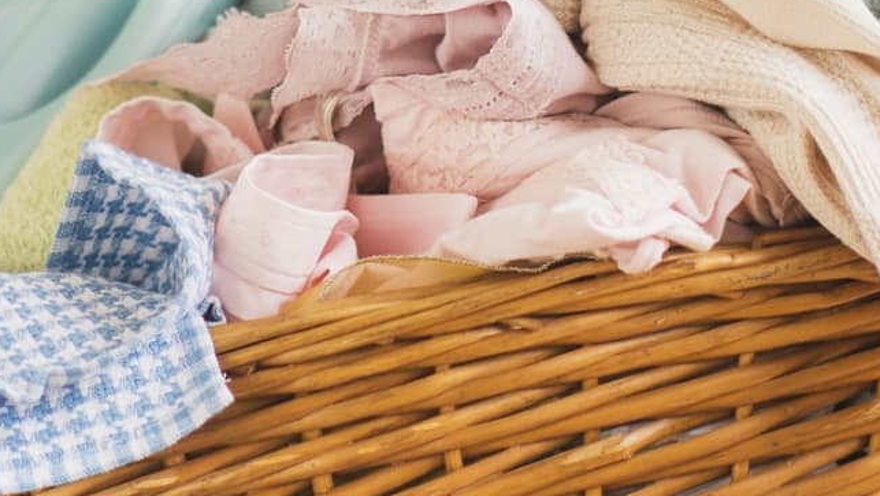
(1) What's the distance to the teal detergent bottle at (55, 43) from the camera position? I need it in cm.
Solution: 97.3 centimeters
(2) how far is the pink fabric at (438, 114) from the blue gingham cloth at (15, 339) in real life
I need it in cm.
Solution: 15.0 centimeters
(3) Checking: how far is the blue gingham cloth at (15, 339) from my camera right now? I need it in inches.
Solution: 30.9 inches
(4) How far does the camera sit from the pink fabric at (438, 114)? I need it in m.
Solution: 0.855 meters
